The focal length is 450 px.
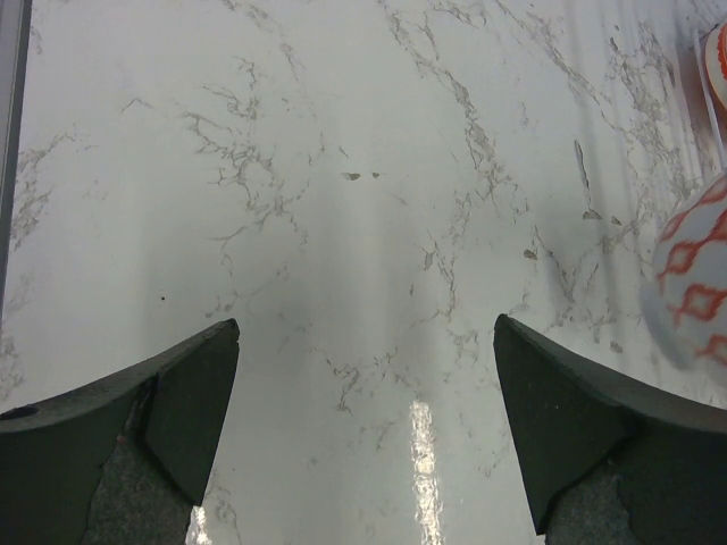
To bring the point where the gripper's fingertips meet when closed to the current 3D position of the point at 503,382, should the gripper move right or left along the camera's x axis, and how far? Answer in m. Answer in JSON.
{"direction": "right", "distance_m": 0.044}

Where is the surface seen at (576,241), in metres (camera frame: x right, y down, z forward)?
(0.141, -0.022, 0.303)

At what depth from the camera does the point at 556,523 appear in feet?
0.33

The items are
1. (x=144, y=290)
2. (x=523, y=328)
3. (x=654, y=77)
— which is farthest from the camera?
(x=654, y=77)

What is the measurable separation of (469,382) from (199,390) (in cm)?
18.2

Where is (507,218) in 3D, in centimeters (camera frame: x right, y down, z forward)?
(9.0, -3.6, 29.1)

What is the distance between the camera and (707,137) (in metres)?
0.36

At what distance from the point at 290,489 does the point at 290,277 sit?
0.11 metres

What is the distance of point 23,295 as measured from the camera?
20.9 cm

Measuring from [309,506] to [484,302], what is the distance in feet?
0.50

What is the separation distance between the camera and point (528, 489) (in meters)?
0.12

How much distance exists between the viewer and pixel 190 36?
0.26m

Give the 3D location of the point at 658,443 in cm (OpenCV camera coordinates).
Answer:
(4.2, 2.5, 6.5)

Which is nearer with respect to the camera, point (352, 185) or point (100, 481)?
point (100, 481)

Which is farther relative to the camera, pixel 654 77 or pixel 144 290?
pixel 654 77

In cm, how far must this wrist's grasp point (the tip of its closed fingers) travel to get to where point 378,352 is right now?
10.4

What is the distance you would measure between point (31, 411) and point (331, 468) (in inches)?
7.01

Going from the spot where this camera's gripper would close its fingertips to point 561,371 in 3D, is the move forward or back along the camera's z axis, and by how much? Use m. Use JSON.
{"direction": "back", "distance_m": 0.052}

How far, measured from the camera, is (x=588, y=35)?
1.137 feet

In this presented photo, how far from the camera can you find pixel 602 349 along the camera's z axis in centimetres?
29.2

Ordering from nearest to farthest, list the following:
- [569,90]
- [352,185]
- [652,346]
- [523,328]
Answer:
[523,328] < [352,185] < [652,346] < [569,90]

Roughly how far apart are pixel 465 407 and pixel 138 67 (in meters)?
0.27

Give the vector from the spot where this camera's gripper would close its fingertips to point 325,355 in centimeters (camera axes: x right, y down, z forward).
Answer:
(-2.2, 2.6, 9.3)

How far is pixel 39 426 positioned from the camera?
0.06 metres

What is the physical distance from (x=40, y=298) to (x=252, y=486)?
137 millimetres

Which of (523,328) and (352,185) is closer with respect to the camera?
(523,328)

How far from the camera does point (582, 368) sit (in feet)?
0.32
